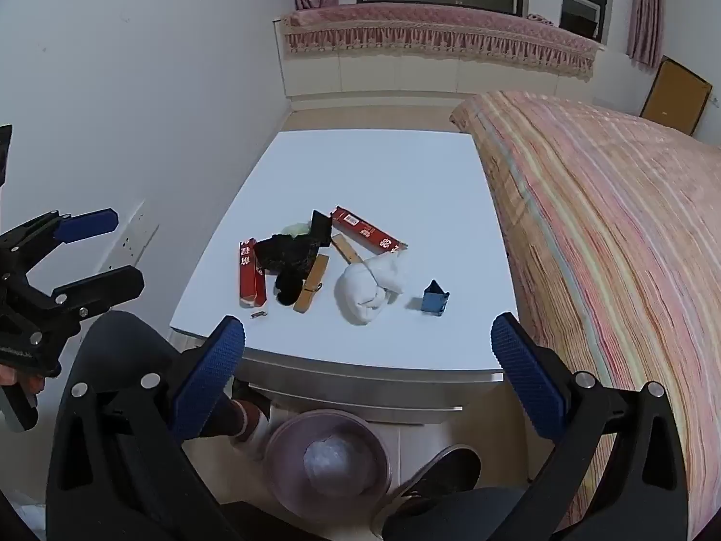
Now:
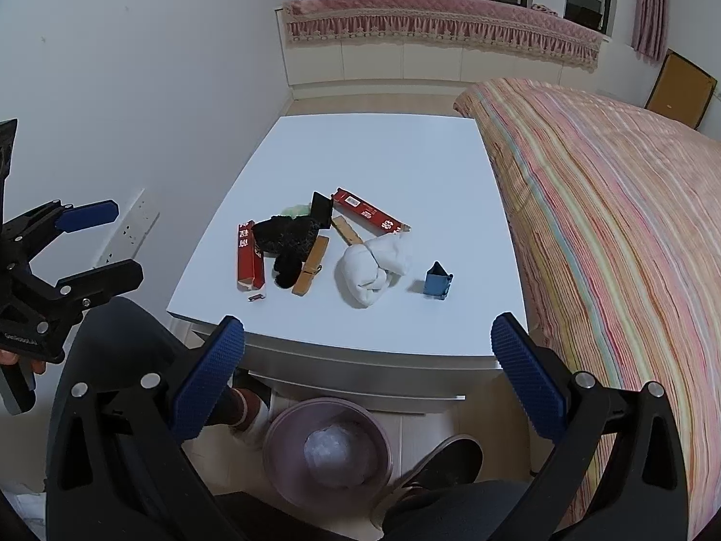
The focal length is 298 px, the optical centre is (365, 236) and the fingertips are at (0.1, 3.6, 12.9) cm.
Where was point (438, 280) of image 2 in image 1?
[435, 297]
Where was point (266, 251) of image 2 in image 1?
[267, 269]
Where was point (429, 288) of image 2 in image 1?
[427, 305]
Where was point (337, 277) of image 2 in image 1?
[337, 294]
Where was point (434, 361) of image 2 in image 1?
[432, 375]
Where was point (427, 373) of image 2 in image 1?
[425, 386]
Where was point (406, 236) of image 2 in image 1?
[404, 254]
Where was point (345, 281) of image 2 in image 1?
[345, 298]
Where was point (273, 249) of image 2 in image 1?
[274, 267]
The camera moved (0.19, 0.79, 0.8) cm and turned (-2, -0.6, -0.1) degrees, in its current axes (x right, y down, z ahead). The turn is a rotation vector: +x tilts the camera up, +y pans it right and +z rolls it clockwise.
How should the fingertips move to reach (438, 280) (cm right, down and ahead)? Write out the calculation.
Same point in image 1: (435, 297)
Lens distortion: small
Corrected for the turn = (435, 297) rotated by (2, 0.6, 0.1) degrees = (438, 286)
Parallax in y = 286 - 280 = 6 px, too small to triangulate
Depth: about 23.3 cm
Right of the camera: about 5.9 cm
Down from the camera: about 3.6 cm
Offset = (right, down, depth) - fingertips = (5.9, 3.6, 23.3) - (0.1, 3.6, 12.9) = (5.8, 0.0, 10.4) cm
Between the fingers? no
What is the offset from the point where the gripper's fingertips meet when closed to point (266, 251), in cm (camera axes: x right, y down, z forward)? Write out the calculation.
Same point in image 1: (267, 269)
Lens distortion: small
Corrected for the turn = (267, 269) rotated by (2, 0.6, 0.1) degrees = (271, 258)
Parallax in y = 258 - 251 = 7 px, too small to triangulate
Depth: about 28.4 cm
Right of the camera: about -9.9 cm
Down from the camera: about 1.6 cm
Offset = (right, down, depth) - fingertips = (-9.9, 1.6, 28.4) - (0.1, 3.6, 12.9) = (-10.0, -2.0, 15.5) cm
Between the fingers? no
